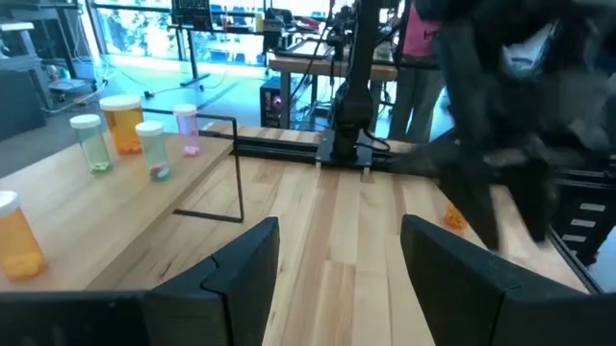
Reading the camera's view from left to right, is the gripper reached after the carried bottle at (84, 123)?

Yes

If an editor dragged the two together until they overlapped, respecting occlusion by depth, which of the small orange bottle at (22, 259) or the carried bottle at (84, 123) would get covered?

The carried bottle

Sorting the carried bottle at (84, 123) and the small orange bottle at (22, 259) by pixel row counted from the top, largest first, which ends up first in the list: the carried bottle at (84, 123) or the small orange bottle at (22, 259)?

The small orange bottle

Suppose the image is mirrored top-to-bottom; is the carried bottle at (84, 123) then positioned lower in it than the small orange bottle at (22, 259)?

Yes

